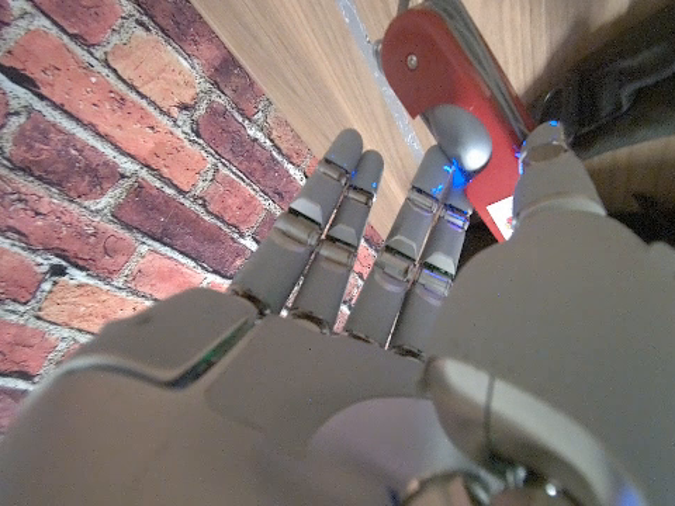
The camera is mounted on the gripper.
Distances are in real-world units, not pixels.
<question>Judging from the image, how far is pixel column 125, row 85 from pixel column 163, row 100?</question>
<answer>Roughly 3.8 cm.</answer>
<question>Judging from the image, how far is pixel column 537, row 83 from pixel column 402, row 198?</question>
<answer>Roughly 29.8 cm.</answer>
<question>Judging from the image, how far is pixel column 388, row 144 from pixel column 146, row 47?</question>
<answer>Roughly 30.0 cm.</answer>
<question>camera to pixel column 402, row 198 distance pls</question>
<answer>Roughly 48.2 cm.</answer>
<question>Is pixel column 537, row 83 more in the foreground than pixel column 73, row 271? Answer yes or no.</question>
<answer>Yes.</answer>
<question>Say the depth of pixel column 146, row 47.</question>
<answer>Roughly 41.2 cm.</answer>
